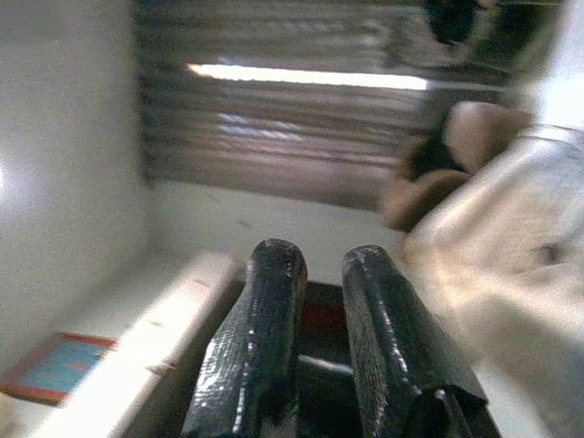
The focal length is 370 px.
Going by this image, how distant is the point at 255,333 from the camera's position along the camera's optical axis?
0.211 feet

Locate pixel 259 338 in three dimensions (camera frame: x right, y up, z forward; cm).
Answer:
(-0.6, -2.1, 6.4)

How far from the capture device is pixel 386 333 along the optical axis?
0.065 meters

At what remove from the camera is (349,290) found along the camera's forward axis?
0.280 feet

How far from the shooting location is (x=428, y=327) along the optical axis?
66 mm

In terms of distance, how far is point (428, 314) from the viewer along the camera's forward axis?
2.78 inches

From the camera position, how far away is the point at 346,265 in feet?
0.312

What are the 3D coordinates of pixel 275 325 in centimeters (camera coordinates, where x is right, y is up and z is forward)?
(-0.4, -1.9, 6.7)

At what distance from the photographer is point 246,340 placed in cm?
6.3

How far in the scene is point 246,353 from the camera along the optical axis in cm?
6.1

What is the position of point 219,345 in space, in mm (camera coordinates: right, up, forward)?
(-13, -22, 64)

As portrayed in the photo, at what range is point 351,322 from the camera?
0.080m
